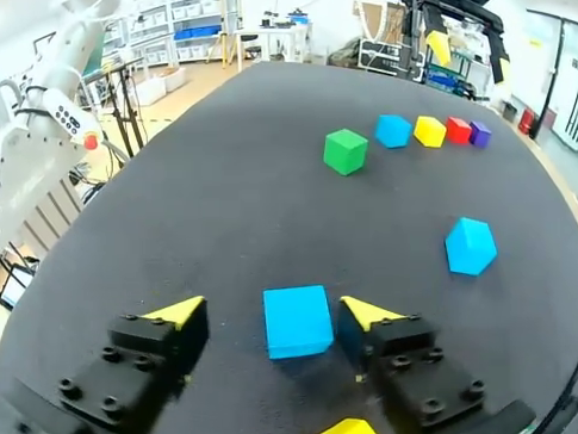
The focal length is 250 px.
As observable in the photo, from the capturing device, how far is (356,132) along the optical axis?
11.64 inches

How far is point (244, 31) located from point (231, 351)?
7.894ft

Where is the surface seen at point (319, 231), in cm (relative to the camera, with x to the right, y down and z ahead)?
(2.3, 1.1, 18.5)

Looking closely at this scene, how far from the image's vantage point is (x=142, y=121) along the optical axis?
6.858ft

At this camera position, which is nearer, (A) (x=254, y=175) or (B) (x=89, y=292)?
(B) (x=89, y=292)

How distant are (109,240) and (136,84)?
398.7cm

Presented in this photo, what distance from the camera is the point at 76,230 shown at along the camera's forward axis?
6.75 inches

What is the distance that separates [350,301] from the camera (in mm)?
107

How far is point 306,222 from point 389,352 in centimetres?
13.3

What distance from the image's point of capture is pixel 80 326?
116 millimetres

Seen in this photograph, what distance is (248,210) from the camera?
0.20m

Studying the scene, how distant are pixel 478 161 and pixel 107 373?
409 millimetres

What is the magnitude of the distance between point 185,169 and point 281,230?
0.404ft

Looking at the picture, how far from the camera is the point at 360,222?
19.2cm

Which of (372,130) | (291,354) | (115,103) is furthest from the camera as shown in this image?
(115,103)

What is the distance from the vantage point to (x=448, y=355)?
0.12 m

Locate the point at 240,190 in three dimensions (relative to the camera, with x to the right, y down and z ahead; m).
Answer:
(-0.042, -0.023, 0.213)

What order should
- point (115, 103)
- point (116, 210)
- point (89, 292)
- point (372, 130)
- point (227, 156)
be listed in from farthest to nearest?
point (115, 103)
point (372, 130)
point (227, 156)
point (116, 210)
point (89, 292)

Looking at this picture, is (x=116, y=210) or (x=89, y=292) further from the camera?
(x=116, y=210)

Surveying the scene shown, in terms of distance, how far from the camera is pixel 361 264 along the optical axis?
16.6 cm

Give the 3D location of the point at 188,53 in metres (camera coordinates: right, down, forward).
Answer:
(-1.867, -3.087, 3.738)

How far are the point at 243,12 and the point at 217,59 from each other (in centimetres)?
101.9

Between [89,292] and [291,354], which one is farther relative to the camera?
[89,292]
